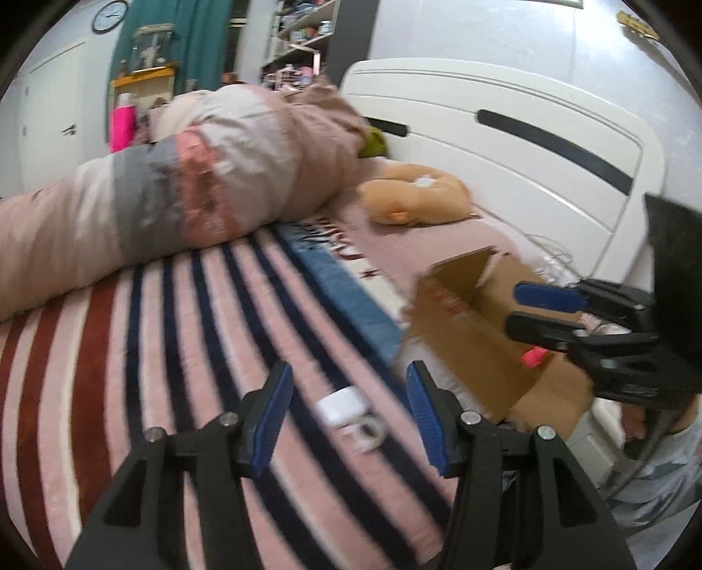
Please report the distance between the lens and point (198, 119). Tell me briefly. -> The distance between the lens and point (198, 119) is 17.4 inches.
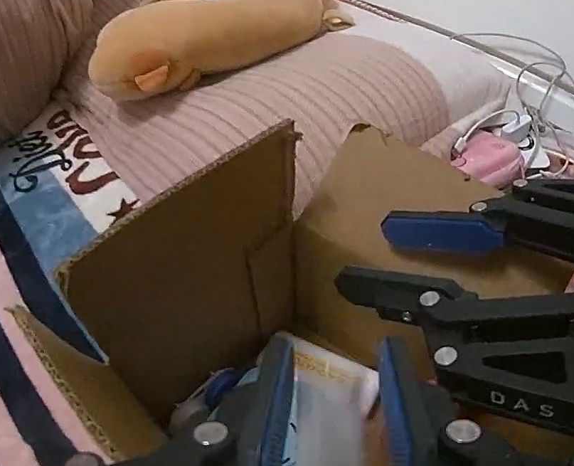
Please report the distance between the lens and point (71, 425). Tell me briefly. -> The distance between the lens and point (71, 425) is 10.6 inches.
